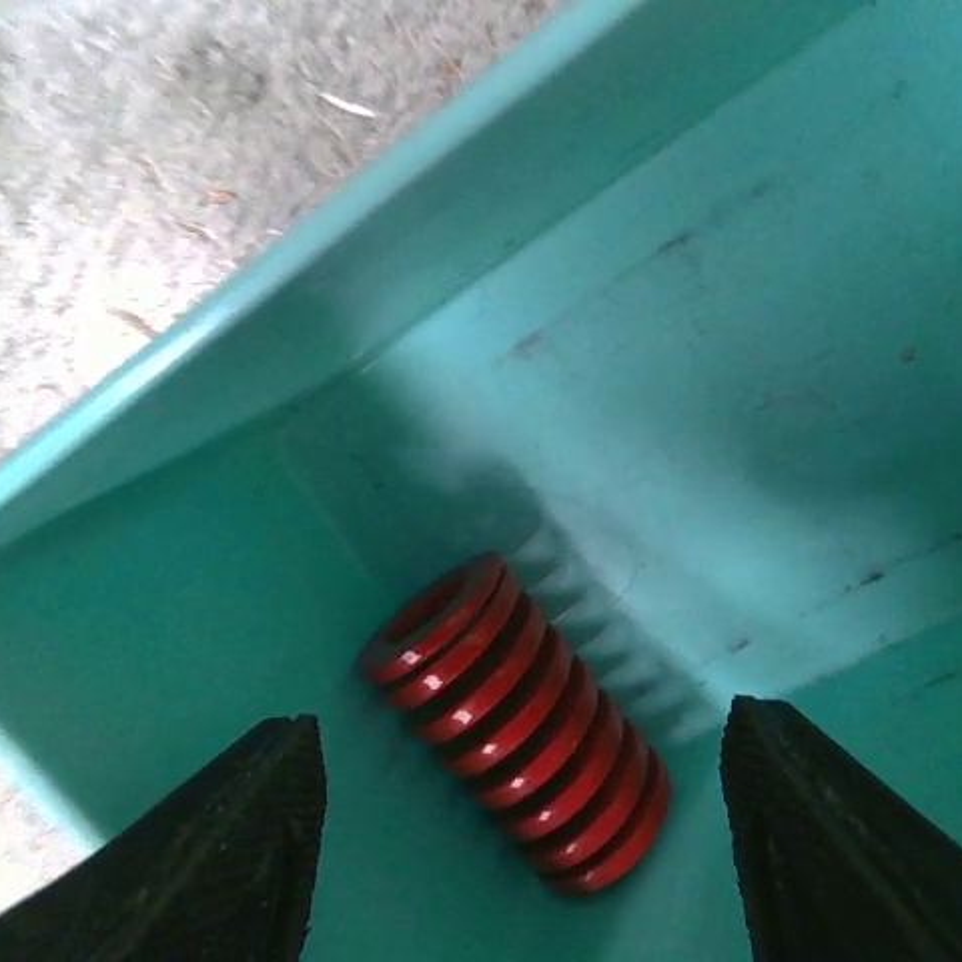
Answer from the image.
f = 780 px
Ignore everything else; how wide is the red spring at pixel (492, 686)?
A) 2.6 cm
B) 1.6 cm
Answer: A) 2.6 cm
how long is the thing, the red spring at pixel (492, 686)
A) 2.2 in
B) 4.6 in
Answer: A) 2.2 in
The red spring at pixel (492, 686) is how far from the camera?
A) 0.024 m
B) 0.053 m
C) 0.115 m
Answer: C) 0.115 m
